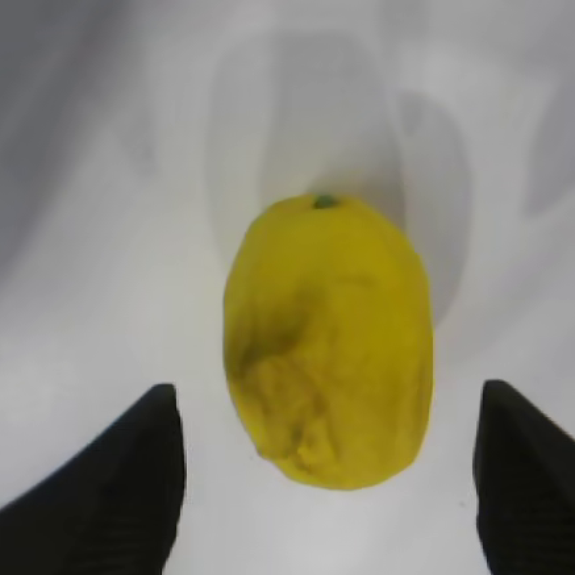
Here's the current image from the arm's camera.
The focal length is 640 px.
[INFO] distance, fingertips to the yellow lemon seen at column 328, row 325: 1.9cm
